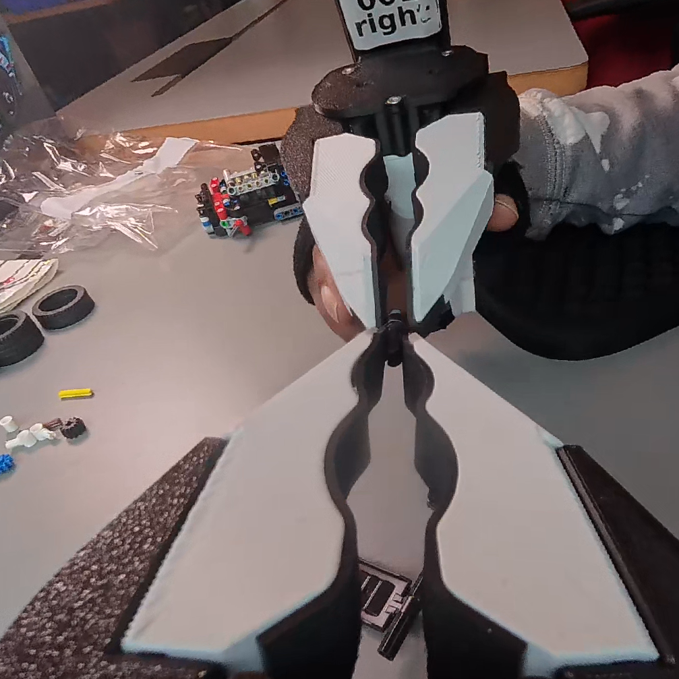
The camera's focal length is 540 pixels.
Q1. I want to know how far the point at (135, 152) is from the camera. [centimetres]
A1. Somewhere near 71 centimetres.

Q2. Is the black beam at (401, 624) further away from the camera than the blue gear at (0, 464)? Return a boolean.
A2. False

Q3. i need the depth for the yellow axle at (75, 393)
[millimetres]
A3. Somewhere near 381 millimetres.

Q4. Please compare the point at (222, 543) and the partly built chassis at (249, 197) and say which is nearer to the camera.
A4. The point at (222, 543) is closest.

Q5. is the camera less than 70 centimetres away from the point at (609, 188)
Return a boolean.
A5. True

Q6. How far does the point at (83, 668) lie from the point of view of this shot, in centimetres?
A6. Somewhere near 6 centimetres.

